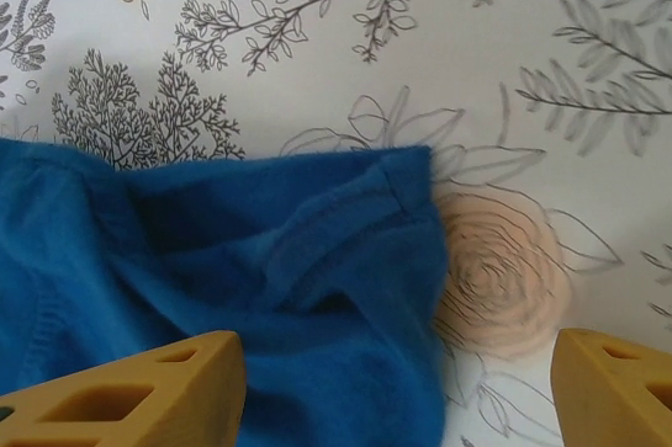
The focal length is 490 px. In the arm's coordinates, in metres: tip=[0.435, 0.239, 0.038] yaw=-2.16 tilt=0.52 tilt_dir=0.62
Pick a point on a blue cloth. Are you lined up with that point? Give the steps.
Blue cloth: pixel (311, 254)
Where the gripper would land: (416, 335)
Error right in the image ~ -0.020 m
Error up in the image ~ 0.017 m
Image right, in the arm's axes = (cos(yaw), sin(yaw)) = (cos(-2.16), sin(-2.16)) = (-0.556, -0.831)
Image up, in the arm's axes = (-sin(yaw), cos(yaw)) = (0.831, -0.556)
Move = error right * image right + error up * image up = -0.020 * (-0.556, -0.831) + 0.017 * (0.831, -0.556) = (0.025, 0.007) m
Target = tip + move = (0.435, 0.239) + (0.025, 0.007) = (0.460, 0.246) m
Length of the move = sqrt(0.025**2 + 0.007**2) = 0.026 m
Lined up (within 0.02 m)? 0.026 >= 0.02, so no
